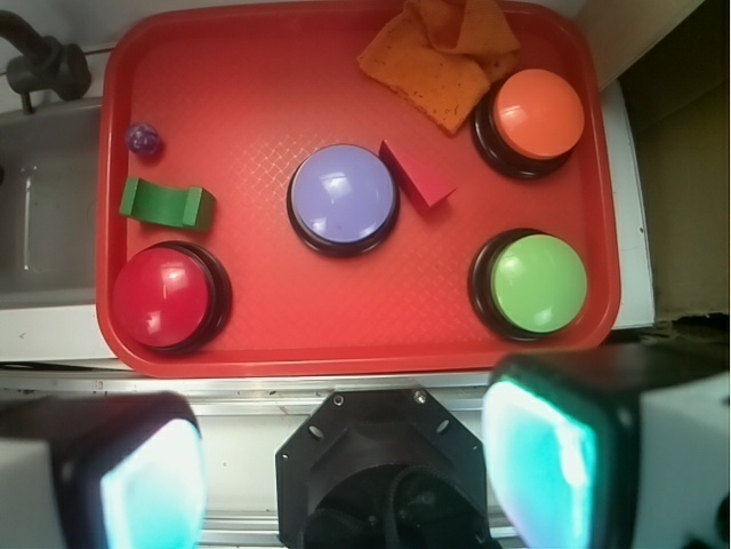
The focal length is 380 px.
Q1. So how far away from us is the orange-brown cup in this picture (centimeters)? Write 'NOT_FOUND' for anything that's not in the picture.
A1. NOT_FOUND

Q2. Depth reading at pixel (48, 352) (centimeters)?
A2. 29.9

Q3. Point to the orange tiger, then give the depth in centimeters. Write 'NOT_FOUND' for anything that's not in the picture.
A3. NOT_FOUND

Q4. Between the purple ball at (143, 137) and pixel (125, 71), how far is it (centimeters)? Write 'NOT_FOUND' for anything that's not in the picture.
A4. 6.8

